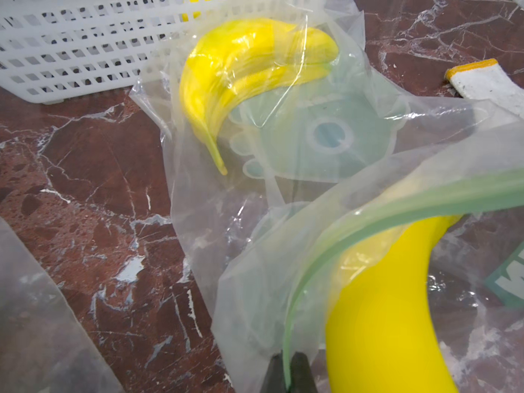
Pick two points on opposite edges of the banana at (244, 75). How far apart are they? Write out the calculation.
Real size ≈ 12.3 cm
Edge pixels: (192, 127), (294, 26)
Size in pixels = √((294 − 192)² + (127 − 26)²) = 144 px
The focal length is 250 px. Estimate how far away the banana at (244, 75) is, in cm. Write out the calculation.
Depth = focal length × real size / size in pixels = 250 × 12.3 / 144 = 21.4 cm
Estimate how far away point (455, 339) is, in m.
0.178
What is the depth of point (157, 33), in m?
0.211
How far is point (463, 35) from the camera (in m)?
0.321
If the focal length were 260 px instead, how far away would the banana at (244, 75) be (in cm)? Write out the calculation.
Depth = focal length × real size / size in pixels = 260 × 12.3 / 144 = 22.2 cm
